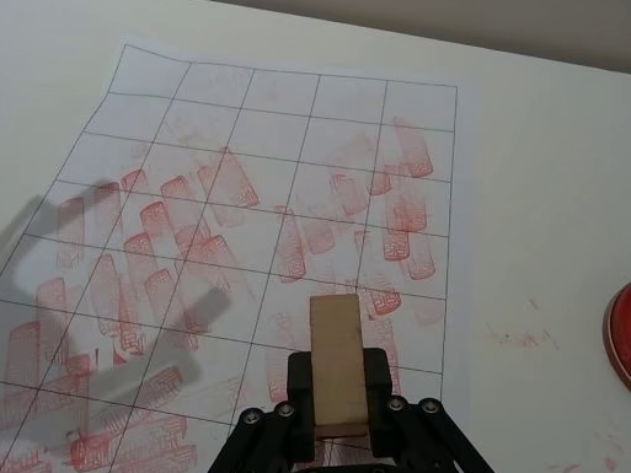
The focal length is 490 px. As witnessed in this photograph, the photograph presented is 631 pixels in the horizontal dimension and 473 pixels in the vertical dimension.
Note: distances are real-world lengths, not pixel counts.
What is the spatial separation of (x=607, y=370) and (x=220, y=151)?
0.693 ft

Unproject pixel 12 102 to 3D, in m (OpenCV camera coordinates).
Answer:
(-0.175, -0.078, 0.283)

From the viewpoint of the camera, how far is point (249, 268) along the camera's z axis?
0.737ft

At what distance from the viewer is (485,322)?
21.1cm

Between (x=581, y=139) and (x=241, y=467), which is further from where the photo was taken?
(x=581, y=139)

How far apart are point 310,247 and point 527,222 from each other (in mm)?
108

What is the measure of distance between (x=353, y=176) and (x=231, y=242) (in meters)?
0.071

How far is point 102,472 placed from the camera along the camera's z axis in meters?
0.180

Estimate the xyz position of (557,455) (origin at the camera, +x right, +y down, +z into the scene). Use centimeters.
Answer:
(9.3, 8.4, 18.1)

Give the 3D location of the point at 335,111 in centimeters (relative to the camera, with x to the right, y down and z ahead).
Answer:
(1.1, -7.1, 27.4)

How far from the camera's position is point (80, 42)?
0.306 m

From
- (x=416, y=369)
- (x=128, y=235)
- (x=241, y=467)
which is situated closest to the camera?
(x=241, y=467)

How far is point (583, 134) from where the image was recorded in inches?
10.35

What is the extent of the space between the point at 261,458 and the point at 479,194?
0.171 m

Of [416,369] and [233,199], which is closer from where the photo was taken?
[416,369]

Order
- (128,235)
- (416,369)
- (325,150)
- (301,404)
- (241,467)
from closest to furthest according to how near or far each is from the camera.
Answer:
(241,467) → (301,404) → (416,369) → (128,235) → (325,150)

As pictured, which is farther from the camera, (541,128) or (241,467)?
(541,128)

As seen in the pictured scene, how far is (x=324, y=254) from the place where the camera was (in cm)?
22.8

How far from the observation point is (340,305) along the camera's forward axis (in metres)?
0.177

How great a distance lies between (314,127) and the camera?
0.268 metres

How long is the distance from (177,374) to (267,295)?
0.164 feet

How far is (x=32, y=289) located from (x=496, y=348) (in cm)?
20.9

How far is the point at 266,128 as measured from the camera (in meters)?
0.269
